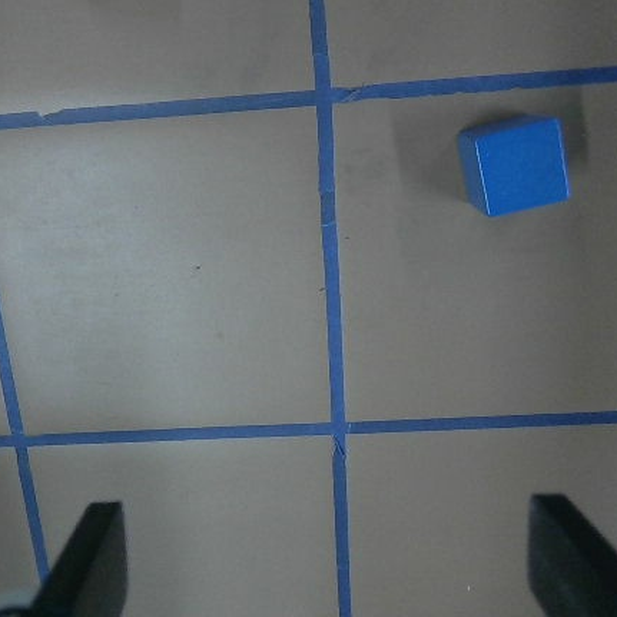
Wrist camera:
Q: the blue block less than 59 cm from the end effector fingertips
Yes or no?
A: yes
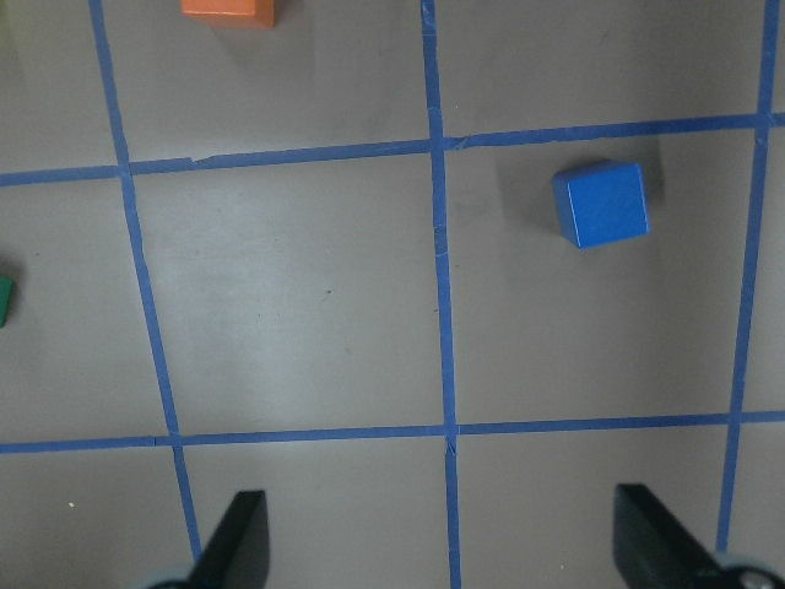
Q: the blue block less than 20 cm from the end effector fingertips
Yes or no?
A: no
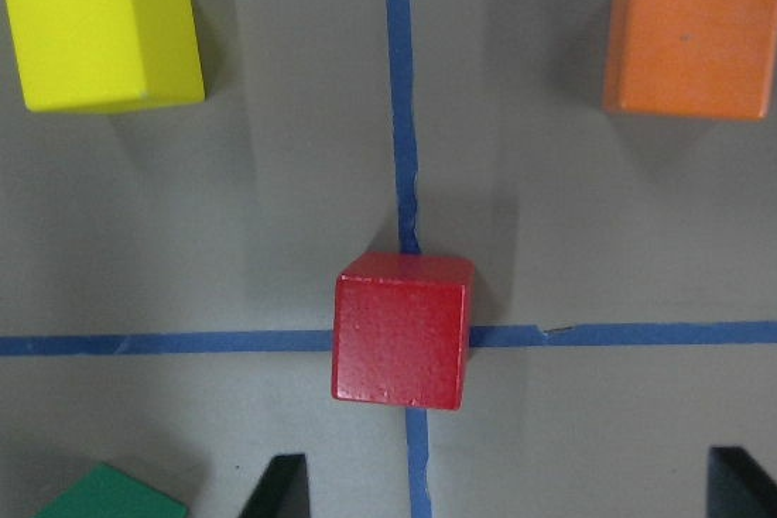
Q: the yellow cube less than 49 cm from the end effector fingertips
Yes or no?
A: yes
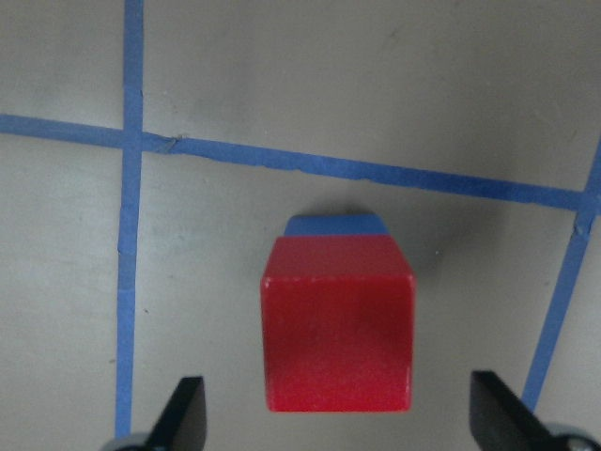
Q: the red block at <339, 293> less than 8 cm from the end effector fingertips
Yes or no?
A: yes
